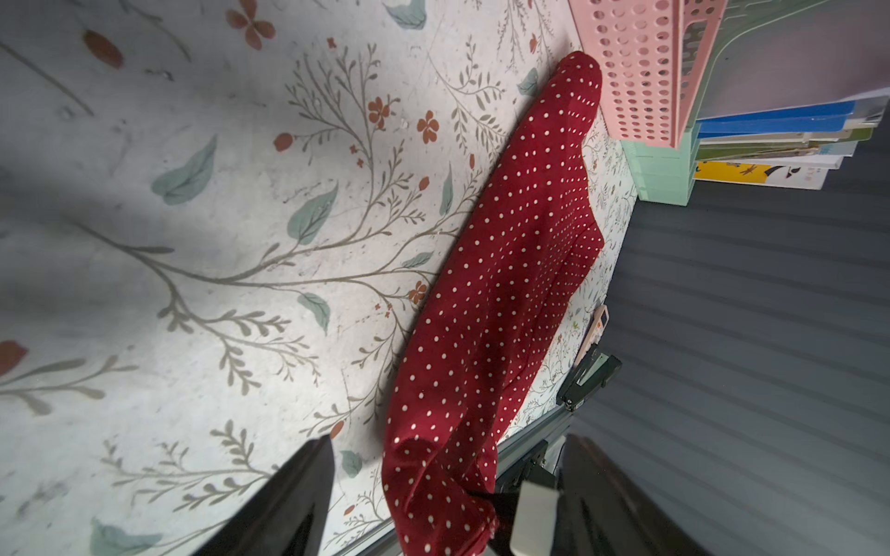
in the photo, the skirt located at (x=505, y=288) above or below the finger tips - above
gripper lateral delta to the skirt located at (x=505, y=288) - right by 5 cm
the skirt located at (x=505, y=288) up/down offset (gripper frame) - down by 5 cm
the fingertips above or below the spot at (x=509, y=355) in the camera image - below
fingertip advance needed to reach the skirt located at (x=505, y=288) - 18 cm
